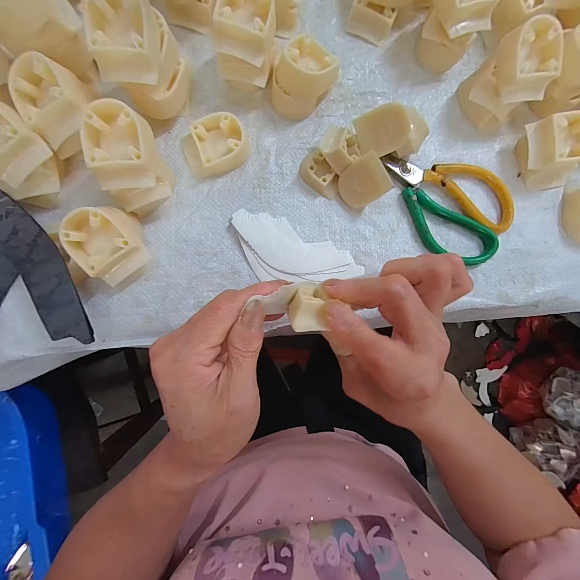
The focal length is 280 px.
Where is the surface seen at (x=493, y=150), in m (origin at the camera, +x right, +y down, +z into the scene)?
(0.217, -0.149, 0.303)

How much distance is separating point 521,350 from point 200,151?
1.235 m

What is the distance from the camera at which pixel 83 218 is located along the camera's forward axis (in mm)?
229

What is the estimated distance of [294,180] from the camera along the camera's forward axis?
0.287 metres

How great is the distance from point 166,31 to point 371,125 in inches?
7.40

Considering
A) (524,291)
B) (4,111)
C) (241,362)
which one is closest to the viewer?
(241,362)

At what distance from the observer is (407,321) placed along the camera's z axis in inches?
5.90

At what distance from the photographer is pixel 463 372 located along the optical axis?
3.336ft

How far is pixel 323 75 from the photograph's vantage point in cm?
26.1

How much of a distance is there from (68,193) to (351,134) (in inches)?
10.84

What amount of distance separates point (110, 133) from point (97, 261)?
0.103 metres

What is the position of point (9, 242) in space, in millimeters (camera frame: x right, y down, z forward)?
(-237, -40, 240)

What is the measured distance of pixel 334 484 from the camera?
0.790 feet

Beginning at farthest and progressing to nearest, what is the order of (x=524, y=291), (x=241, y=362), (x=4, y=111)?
(x=524, y=291) → (x=4, y=111) → (x=241, y=362)

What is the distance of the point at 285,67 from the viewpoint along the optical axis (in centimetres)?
25.5

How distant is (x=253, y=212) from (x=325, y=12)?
0.762 feet

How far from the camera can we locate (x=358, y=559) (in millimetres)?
183

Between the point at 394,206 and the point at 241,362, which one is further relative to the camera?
the point at 394,206

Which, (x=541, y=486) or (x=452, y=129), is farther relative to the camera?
(x=452, y=129)

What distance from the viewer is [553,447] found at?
85.2 centimetres

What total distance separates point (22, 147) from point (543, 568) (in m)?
0.492

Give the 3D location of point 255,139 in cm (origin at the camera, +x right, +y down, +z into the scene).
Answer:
(-3.5, -15.2, 28.7)
